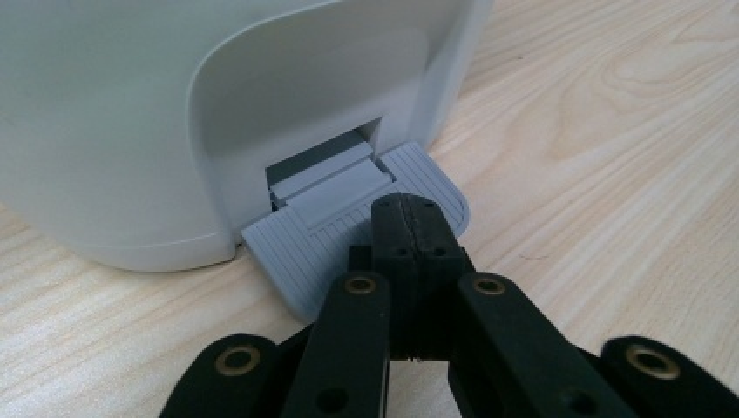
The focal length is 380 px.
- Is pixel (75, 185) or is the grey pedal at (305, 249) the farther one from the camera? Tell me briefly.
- Farther: the grey pedal at (305, 249)
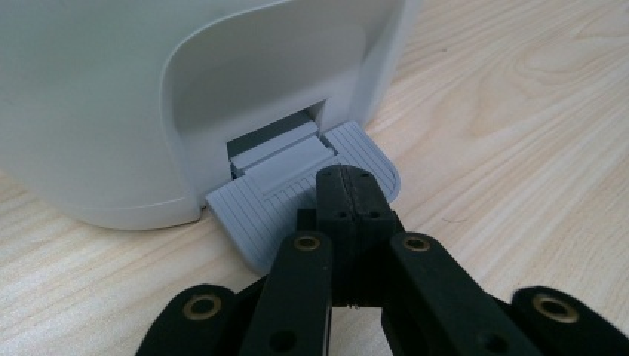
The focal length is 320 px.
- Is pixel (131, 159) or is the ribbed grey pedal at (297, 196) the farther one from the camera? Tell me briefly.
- Farther: the ribbed grey pedal at (297, 196)
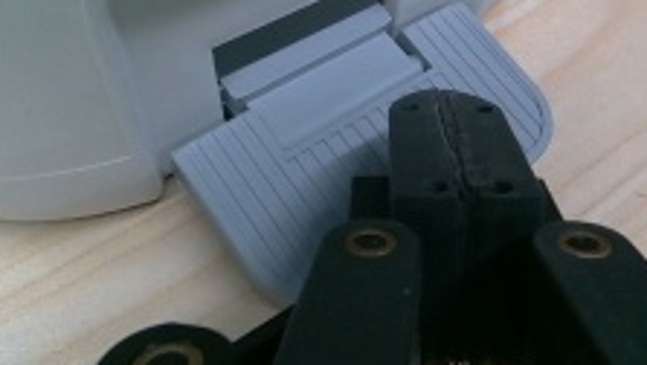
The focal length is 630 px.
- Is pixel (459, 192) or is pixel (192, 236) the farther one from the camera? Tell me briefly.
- Farther: pixel (192, 236)
